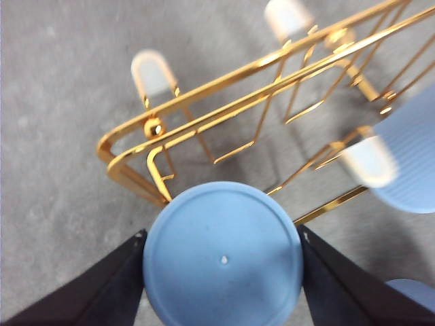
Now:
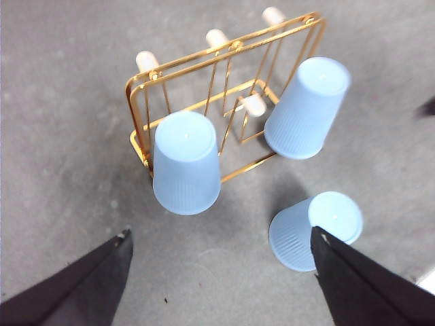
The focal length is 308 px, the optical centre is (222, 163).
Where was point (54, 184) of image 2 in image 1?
[44, 233]
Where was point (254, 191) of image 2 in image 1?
hidden
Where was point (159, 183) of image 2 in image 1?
hidden
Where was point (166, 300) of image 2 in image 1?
out of view
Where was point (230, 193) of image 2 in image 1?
hidden
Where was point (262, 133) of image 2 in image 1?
hidden
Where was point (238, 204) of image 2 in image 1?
hidden
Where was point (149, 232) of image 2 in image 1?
hidden
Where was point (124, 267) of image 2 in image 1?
on the gripper
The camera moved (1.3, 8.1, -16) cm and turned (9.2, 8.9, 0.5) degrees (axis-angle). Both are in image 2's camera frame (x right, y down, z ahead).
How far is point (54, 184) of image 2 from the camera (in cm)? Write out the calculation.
In image 1: (44, 233)
Lens distortion: small
Corrected for the turn = (44, 233) rotated by (-9.2, -8.9, -0.5) degrees = (-39, 301)
Parallax in y = 301 − 184 = 117 px
Pixels from centre = 301 − 163 = 138 px
Depth = (focal length × move down − pixels from centre × move ahead) ÷ parallax = (308 × 8.1 − 138 × (-16)) ÷ 117 = (2494.8 − (-2208)) ÷ 117 = 4702.8 ÷ 117 = 40.2 cm
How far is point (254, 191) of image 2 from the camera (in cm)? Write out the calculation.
In image 1: hidden, so can't triangulate
Depth ≈ 43.1 cm
